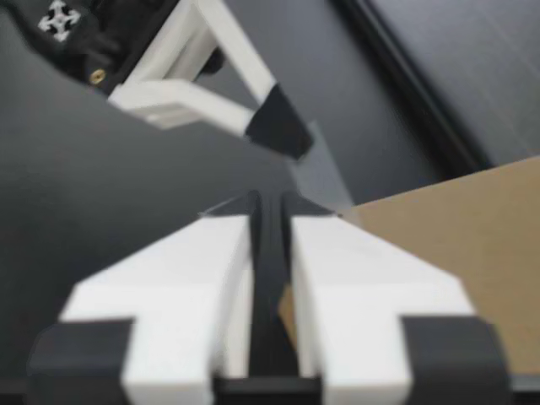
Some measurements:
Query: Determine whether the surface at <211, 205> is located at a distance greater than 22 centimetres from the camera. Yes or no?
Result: yes
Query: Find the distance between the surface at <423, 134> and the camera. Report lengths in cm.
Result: 45 centimetres
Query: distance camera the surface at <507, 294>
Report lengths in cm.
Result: 26 centimetres
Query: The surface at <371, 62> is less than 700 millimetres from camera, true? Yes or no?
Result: yes
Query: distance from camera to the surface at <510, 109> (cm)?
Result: 41 centimetres
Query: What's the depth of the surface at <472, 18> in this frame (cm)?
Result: 47 centimetres
